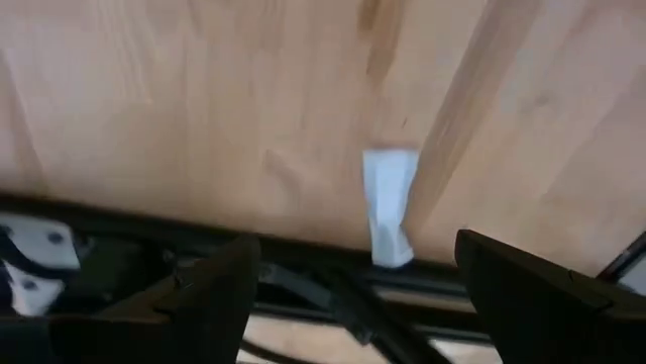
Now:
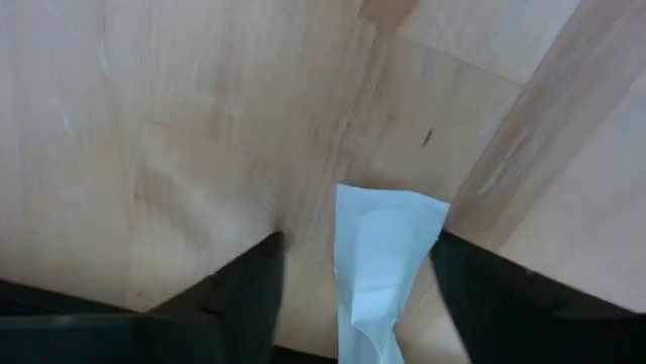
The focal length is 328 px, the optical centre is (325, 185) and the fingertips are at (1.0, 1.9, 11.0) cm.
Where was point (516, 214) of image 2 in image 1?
[454, 159]
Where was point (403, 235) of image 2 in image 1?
[399, 170]
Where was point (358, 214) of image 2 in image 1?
[375, 162]
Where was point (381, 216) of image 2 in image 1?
[386, 164]
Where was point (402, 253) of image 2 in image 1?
[399, 182]
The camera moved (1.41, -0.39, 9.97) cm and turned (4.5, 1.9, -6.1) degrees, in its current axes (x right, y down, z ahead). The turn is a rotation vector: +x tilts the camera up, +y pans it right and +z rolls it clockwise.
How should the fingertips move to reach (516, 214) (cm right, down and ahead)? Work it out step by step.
Same point in image 1: (454, 159)
Lens distortion: small
Without the rotation = (454, 159) rotated by (-4.5, -1.9, 6.1) degrees = (442, 198)
Disparity in x = 442 - 516 = -74 px
Pixels from centre = 442 - 325 = 117 px
Depth = (focal length · move right - pixels from centre · move ahead) / disparity = (328 · 1.41 - 117 · 9.97) / (-74) = (462.48 - 1166.49) / (-74) = -704.01 / (-74) = 9.5 cm
Right of the camera = (x - centre x) · depth / focal length = (516 - 325) · 9.5 / 328 = 5.5 cm
Down from the camera = (y - centre y) · depth / focal length = (214 - 185) · 9.5 / 328 = 0.8 cm
From the fingertips = (right, down, depth) - fingertips = (5.5, 0.8, 9.5) - (1.0, 1.9, 11.0) = (4.5, -1.1, -1.5) cm
Is that point where the fingertips would close? maybe
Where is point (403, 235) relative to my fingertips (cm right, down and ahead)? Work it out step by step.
Same point in image 1: (399, 170)
Lens distortion: small
Without the rotation = (399, 170) rotated by (-4.5, -1.9, 6.1) degrees = (387, 203)
Disparity in y = 203 - 235 = -32 px
Pixels from centre = 203 - 185 = 18 px
Depth = (focal length · move down - pixels from centre · move ahead) / disparity = (328 · (-0.39) - 18 · 9.97) / (-32) = (-127.92 - 179.46) / (-32) = -307.38 / (-32) = 9.6 cm
Right of the camera = (x - centre x) · depth / focal length = (403 - 325) · 9.6 / 328 = 2.3 cm
Down from the camera = (y - centre y) · depth / focal length = (235 - 185) · 9.6 / 328 = 1.5 cm
From the fingertips = (right, down, depth) - fingertips = (2.3, 1.5, 9.6) - (1.0, 1.9, 11.0) = (1.3, -0.4, -1.4) cm
Is that point where the fingertips would close? yes
